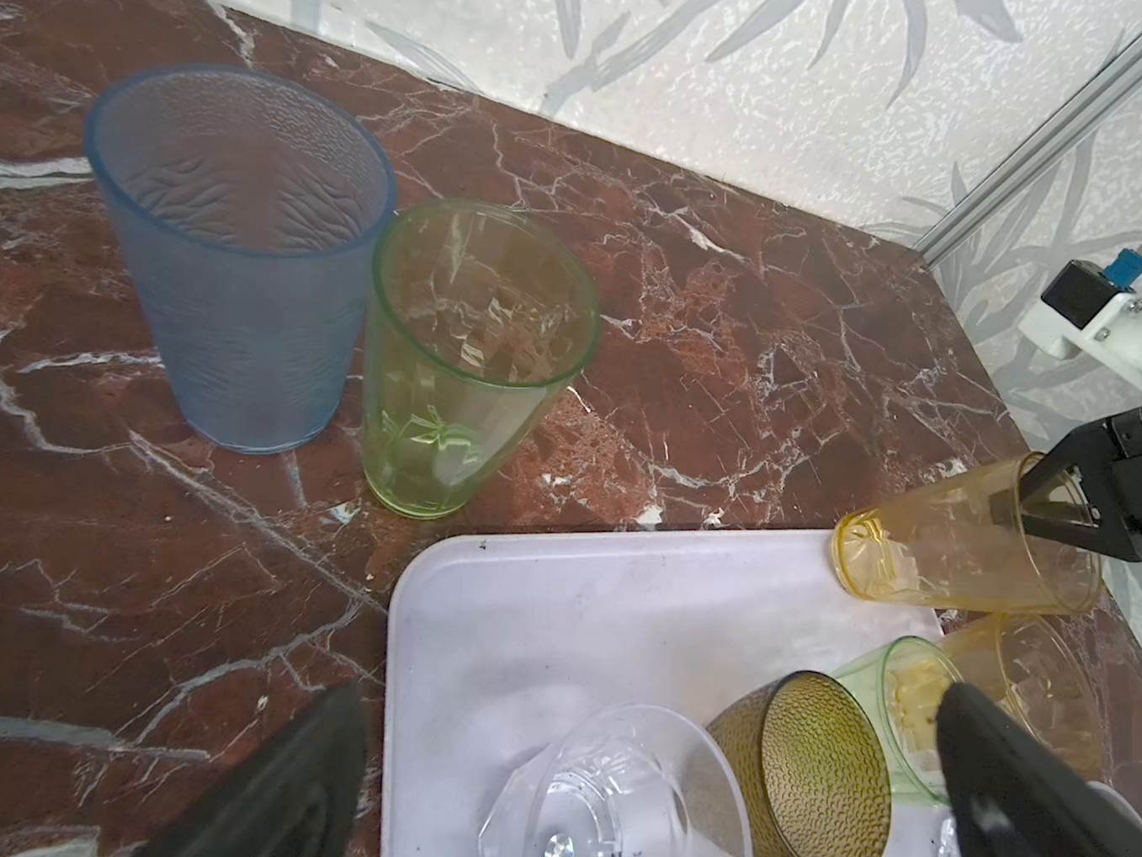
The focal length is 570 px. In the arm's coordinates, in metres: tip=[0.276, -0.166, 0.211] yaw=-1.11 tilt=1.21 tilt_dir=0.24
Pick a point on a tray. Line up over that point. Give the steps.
Tray: at (539, 628)
Spot straight below the gripper: (413, 816)
Gap right in the image ≈ 0.044 m
Gap up in the image ≈ 0.077 m
Image right, in the arm's axes = (cos(yaw), sin(yaw)) = (cos(-1.11), sin(-1.11)) = (0.445, -0.896)
Image up, in the arm's axes = (-sin(yaw), cos(yaw)) = (0.896, 0.445)
Move = gap right × image right + gap up × image up = 0.044 × (0.445, -0.896) + 0.077 × (0.896, 0.445) = (0.089, -0.005) m
Goal = tip + move = (0.276, -0.166) + (0.089, -0.005) = (0.365, -0.171) m
Distance to move = √(0.089² + (-0.005)²) = 0.089 m
Lined up already (within 0.02 m)? 0.089 ≥ 0.02, so no
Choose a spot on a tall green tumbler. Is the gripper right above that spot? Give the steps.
Tall green tumbler: at (517, 278)
Spot straight below the gripper: (413, 816)
Gap right in the image ≈ -0.023 m (as if seen from straight overhead; perspective puts the point's pixel right of the landing spot)
Gap up in the image ≈ 0.173 m
Image right, in the arm's axes = (cos(yaw), sin(yaw)) = (cos(-1.11), sin(-1.11)) = (0.445, -0.896)
Image up, in the arm's axes = (-sin(yaw), cos(yaw)) = (0.896, 0.445)
Move = gap right × image right + gap up × image up = -0.023 × (0.445, -0.896) + 0.173 × (0.896, 0.445) = (0.145, 0.098) m
Goal = tip + move = (0.276, -0.166) + (0.145, 0.098) = (0.421, -0.068) m
Distance to move = √(0.145² + 0.098²) = 0.175 m
Lined up (within 0.02 m)? 0.175 ≥ 0.02, so no
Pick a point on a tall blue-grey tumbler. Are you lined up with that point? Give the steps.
Tall blue-grey tumbler: at (247, 183)
Spot straight below the gripper: (413, 816)
Gap right in the image ≈ -0.133 m
Gap up in the image ≈ 0.189 m
Image right, in the arm's axes = (cos(yaw), sin(yaw)) = (cos(-1.11), sin(-1.11)) = (0.445, -0.896)
Image up, in the arm's axes = (-sin(yaw), cos(yaw)) = (0.896, 0.445)
Move = gap right × image right + gap up × image up = -0.133 × (0.445, -0.896) + 0.189 × (0.896, 0.445) = (0.110, 0.203) m
Goal = tip + move = (0.276, -0.166) + (0.110, 0.203) = (0.386, 0.037) m
Distance to move = √(0.110² + 0.203²) = 0.231 m
Lined up (within 0.02 m)? 0.231 ≥ 0.02, so no
